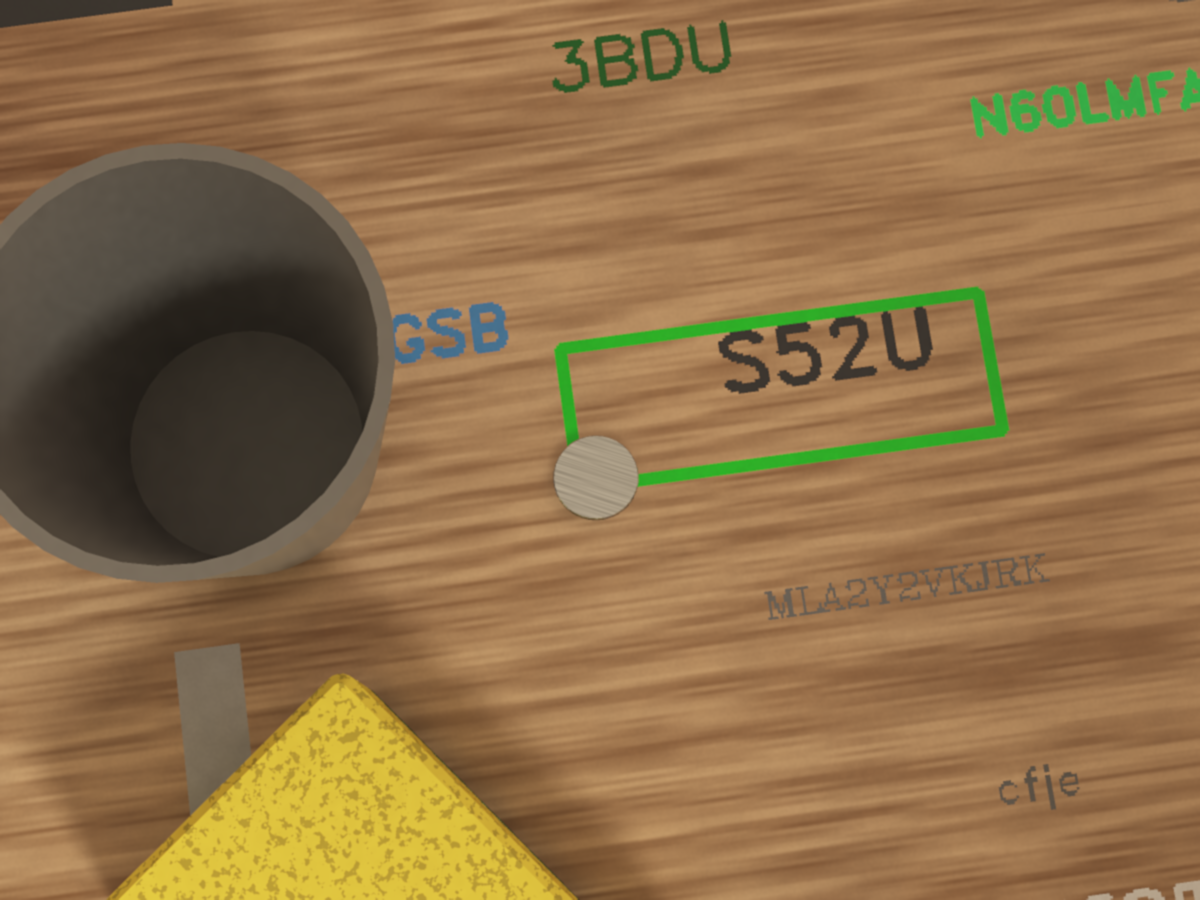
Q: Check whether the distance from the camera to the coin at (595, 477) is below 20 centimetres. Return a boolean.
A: False
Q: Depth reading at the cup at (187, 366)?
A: It's roughly 44.6 centimetres from the lens.
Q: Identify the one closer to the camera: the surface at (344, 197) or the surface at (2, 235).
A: Should be the surface at (2, 235).
